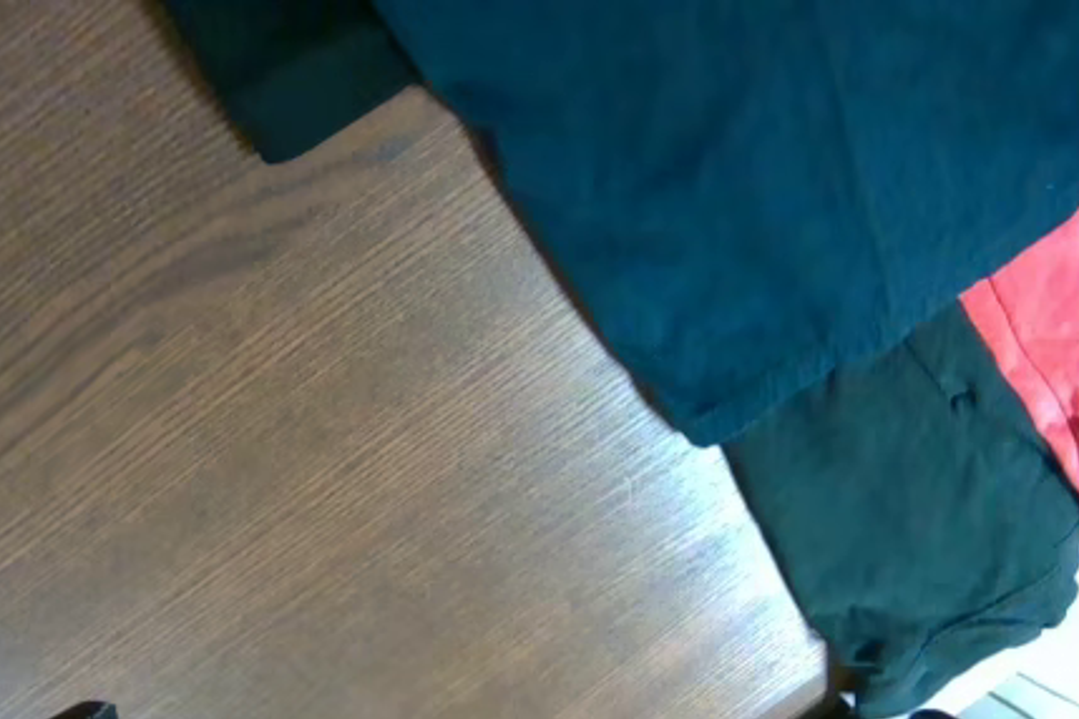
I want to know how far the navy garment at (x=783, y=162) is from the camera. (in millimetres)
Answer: 259
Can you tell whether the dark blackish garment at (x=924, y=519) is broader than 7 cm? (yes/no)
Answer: yes
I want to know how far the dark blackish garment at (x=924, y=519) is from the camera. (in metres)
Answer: 0.340
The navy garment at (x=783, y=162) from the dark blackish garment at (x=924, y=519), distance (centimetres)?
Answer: 16.9
